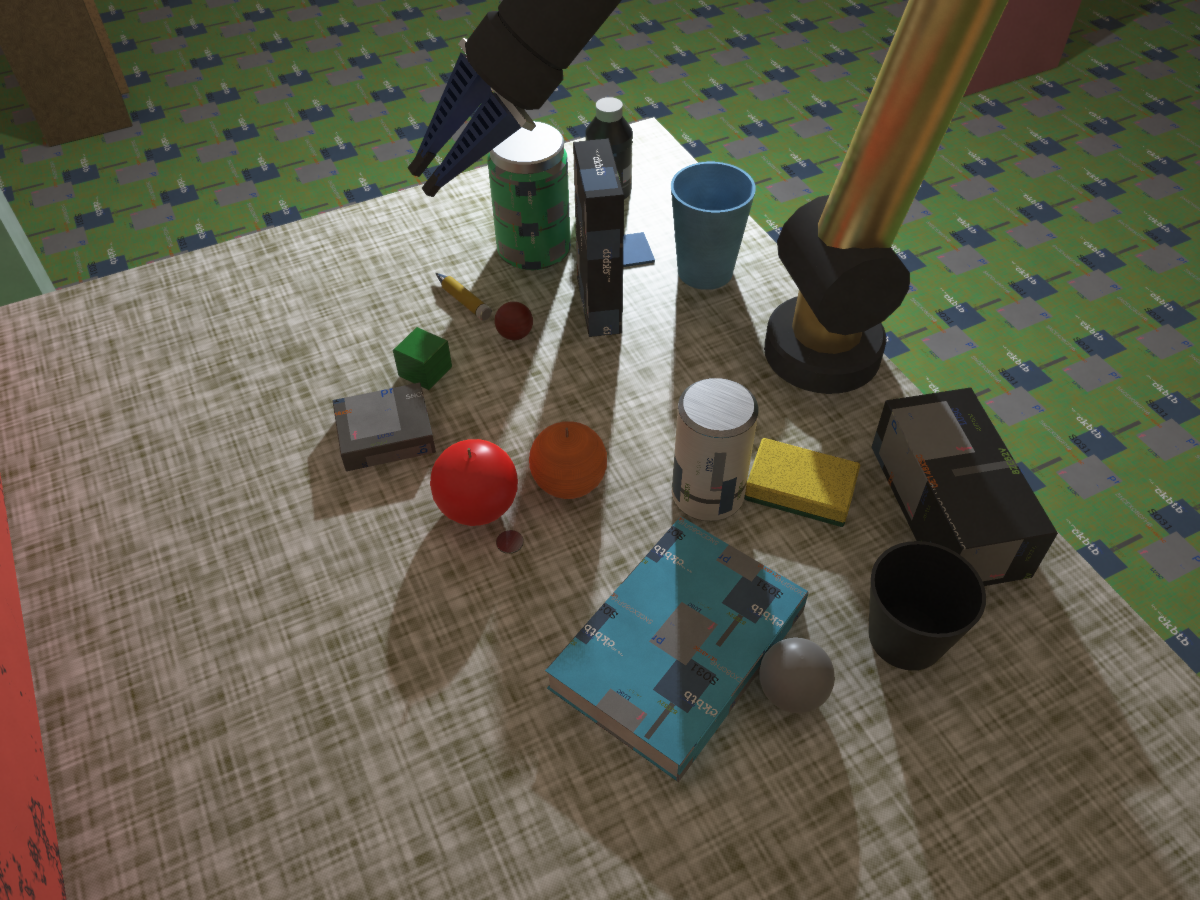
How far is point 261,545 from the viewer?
0.895m

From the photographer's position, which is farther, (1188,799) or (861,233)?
(861,233)

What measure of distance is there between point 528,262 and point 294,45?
208.1 centimetres

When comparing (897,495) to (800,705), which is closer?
(800,705)

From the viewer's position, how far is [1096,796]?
74.6 centimetres

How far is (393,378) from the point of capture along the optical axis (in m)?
1.026

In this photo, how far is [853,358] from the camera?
38.99 inches

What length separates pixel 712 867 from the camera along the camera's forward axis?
0.715m

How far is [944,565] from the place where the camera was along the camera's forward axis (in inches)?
31.67

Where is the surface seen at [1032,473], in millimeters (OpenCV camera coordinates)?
(775, 42, 1824)

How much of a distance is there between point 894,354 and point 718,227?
1.093 meters

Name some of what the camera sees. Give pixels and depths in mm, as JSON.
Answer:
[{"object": "box", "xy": [962, 484], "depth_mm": 849}, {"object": "jar", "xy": [531, 198], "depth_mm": 1052}]

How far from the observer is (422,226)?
1.185 metres

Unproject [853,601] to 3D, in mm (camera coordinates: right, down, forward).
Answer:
(213, 127, 854)

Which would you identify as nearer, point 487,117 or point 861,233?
point 487,117

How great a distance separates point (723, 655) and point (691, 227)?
0.462 metres

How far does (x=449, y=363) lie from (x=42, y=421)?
398mm

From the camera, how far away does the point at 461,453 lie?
0.871 meters
